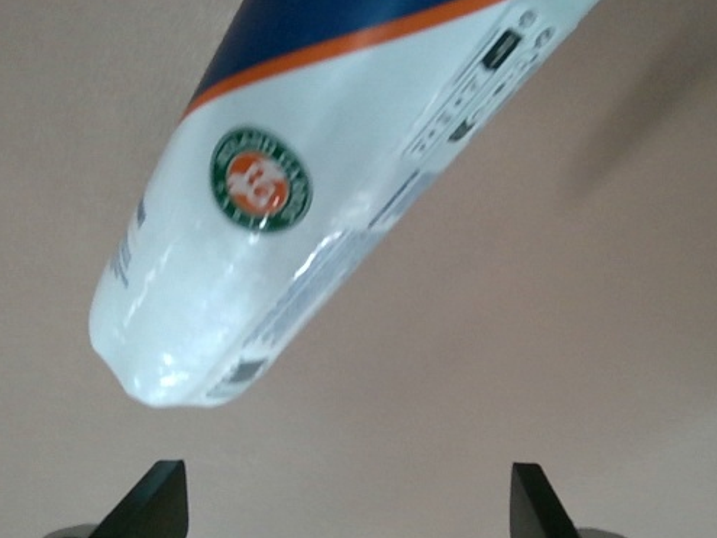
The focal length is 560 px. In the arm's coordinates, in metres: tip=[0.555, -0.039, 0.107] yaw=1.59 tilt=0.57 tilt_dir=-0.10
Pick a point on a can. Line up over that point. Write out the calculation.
Can: at (374, 45)
Where the gripper would land: (377, 265)
Offset right in the image ≈ 0.007 m
Offset up in the image ≈ 0.116 m
Image right, in the arm's axes = (cos(yaw), sin(yaw)) = (cos(1.59), sin(1.59)) = (-0.019, 1.000)
Image up, in the arm's axes = (-sin(yaw), cos(yaw)) = (-1.000, -0.019)
Move = offset right * image right + offset up * image up = 0.007 * (-0.019, 1.000) + 0.116 * (-1.000, -0.019) = (-0.116, 0.005) m
Target = tip + move = (0.555, -0.039) + (-0.116, 0.005) = (0.439, -0.034) m
Distance to move = sqrt((-0.116)^2 + 0.005^2) = 0.116 m
Lined up to begin with (within 0.02 m)? 0.116 >= 0.02, so no
